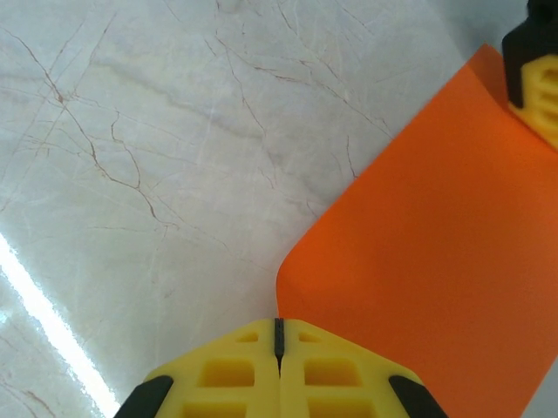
<question>In this picture, how far from the camera is the sheet at 437,253, in meters?</question>
<answer>0.134 metres.</answer>
<question>Find out if pixel 371,256 is farther than 0.26 metres from the camera</question>
<answer>No.</answer>
<question>Pixel 369,99 and pixel 318,344: which of them is farther from the lens?</question>
<answer>Pixel 369,99.</answer>
<question>What's the distance to pixel 181,303 from the camera position, in meters?</question>
<answer>0.116 metres.</answer>
<question>Estimate how far from the lens pixel 316,324 is. Answer in meters.</question>
<answer>0.123 metres.</answer>
<question>How far is pixel 457,397 from me, looking through this camera, in meters?</question>
<answer>0.130 metres.</answer>
<question>Pixel 168,135: less than 0.3 metres from camera?</question>
<answer>Yes.</answer>
